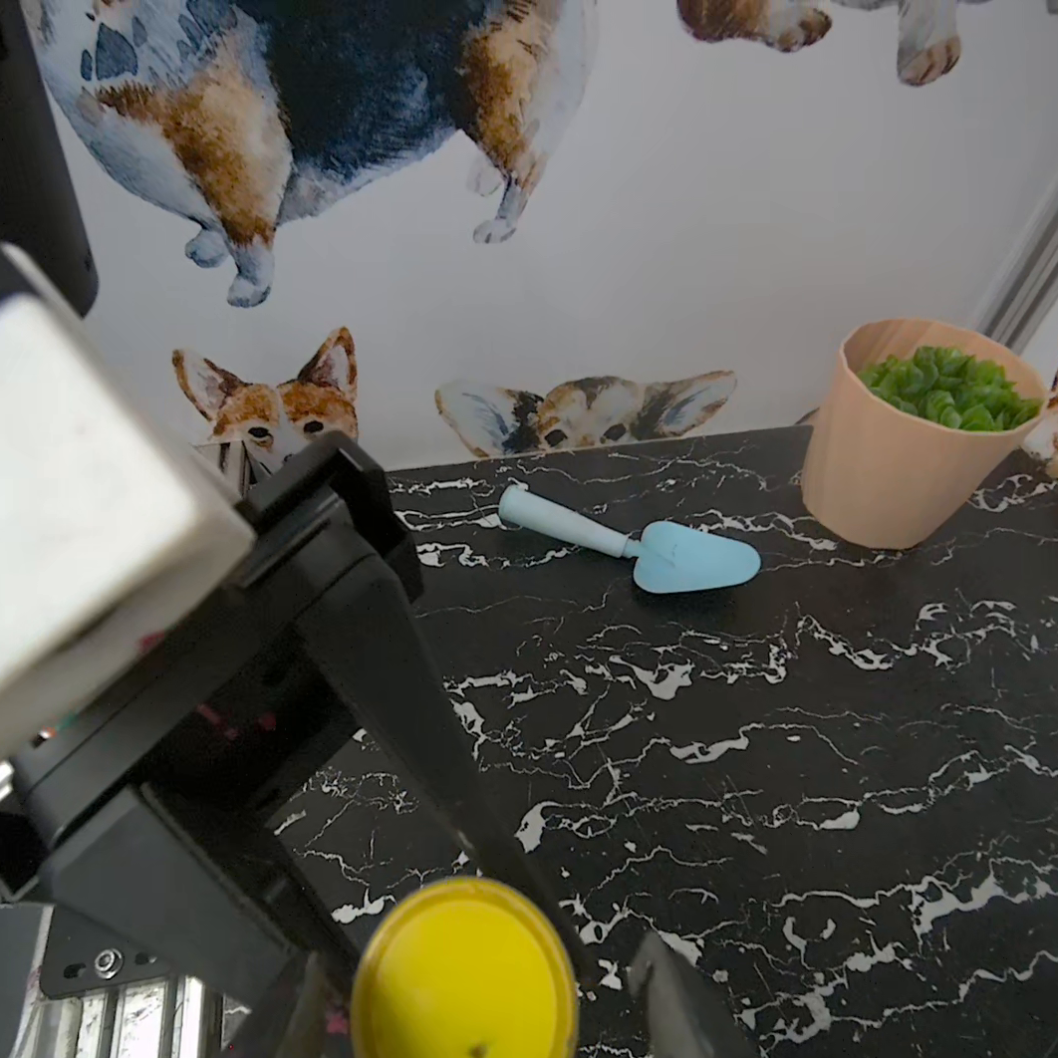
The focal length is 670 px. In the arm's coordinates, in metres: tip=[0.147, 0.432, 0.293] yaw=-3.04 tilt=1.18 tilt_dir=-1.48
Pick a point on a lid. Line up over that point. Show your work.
Lid: at (463, 1014)
Where the gripper would land: (492, 987)
Gap right in the image ≈ -0.004 m
Gap up in the image ≈ -0.005 m
Image right, in the arm's axes = (cos(yaw), sin(yaw)) = (cos(-3.04), sin(-3.04)) = (-0.995, -0.101)
Image up, in the arm's axes = (-sin(yaw), cos(yaw)) = (0.101, -0.995)
Move = gap right × image right + gap up × image up = -0.004 × (-0.995, -0.101) + (-0.005) × (0.101, -0.995) = (0.003, 0.005) m
Goal = tip + move = (0.147, 0.432) + (0.003, 0.005) = (0.150, 0.437) m
Length of the move = √(0.003² + 0.005²) = 0.006 m
Already lined up (within 0.02 m)? 0.006 < 0.02, so yes
